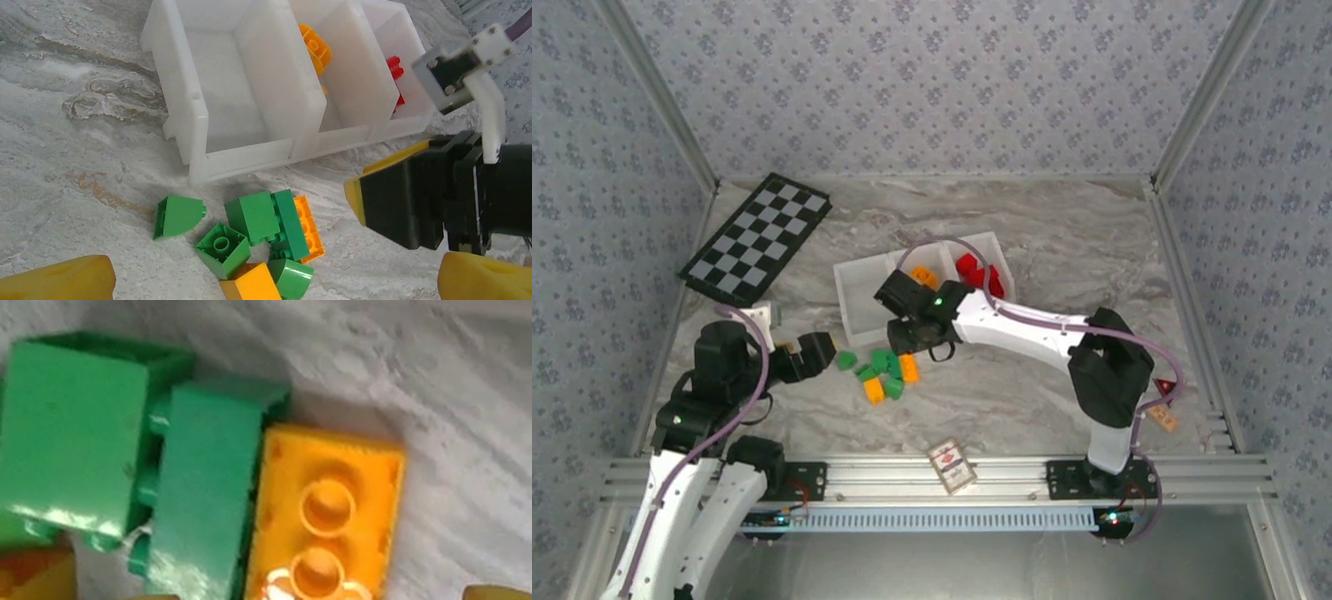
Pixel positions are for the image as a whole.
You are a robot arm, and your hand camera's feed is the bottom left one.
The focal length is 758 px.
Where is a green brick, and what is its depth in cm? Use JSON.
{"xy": [208, 498], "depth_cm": 15.4}
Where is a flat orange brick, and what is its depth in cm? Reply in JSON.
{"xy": [314, 565], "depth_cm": 17.6}
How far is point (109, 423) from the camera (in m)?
0.156
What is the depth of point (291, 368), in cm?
18.2
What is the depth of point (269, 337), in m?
0.182
